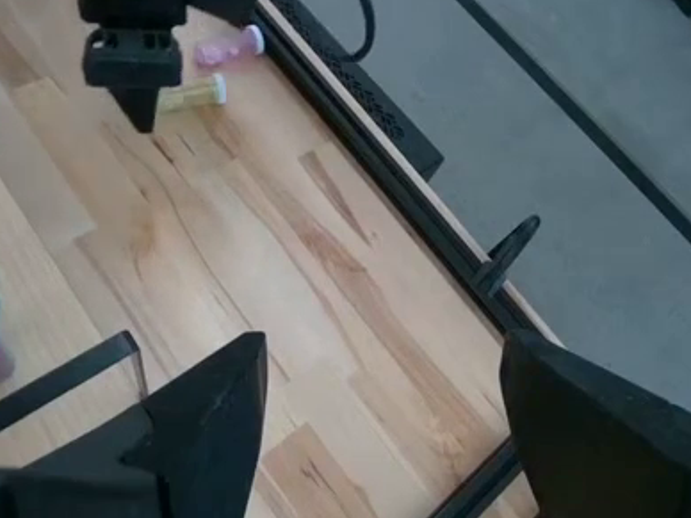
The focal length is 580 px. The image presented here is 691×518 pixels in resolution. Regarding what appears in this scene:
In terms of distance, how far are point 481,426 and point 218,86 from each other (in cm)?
37.3

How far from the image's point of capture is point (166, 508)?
0.196ft

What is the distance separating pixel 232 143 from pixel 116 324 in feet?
0.625

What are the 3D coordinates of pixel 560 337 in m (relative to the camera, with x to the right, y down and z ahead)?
(0.582, 0.213, 1.583)

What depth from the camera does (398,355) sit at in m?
0.470

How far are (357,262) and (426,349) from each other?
0.305ft

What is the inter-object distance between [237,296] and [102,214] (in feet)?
0.409

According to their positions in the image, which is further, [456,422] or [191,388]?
[456,422]

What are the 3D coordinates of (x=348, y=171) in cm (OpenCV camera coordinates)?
(0.2, -8.0, 53.6)

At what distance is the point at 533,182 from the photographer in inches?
71.85

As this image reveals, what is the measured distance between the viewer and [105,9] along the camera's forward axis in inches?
14.42

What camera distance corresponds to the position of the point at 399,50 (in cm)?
194.2

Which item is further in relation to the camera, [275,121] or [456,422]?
[275,121]

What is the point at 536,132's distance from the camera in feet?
6.335

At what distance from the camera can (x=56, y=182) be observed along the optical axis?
453 mm

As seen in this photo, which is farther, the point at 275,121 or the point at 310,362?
the point at 275,121

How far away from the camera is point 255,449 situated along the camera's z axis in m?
0.095
